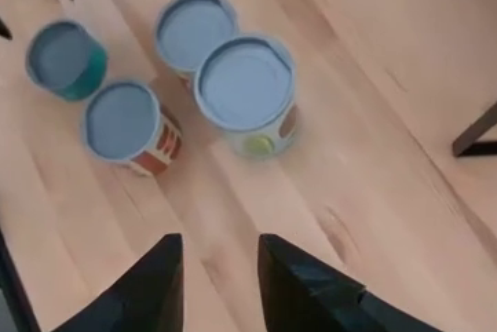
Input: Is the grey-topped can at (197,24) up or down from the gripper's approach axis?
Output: up
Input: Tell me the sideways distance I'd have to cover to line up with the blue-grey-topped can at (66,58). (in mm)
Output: 115 millimetres to the left
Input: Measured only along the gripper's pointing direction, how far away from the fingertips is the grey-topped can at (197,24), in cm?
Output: 25.5 centimetres
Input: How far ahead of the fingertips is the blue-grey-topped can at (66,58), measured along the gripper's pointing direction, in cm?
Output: 30.4 centimetres
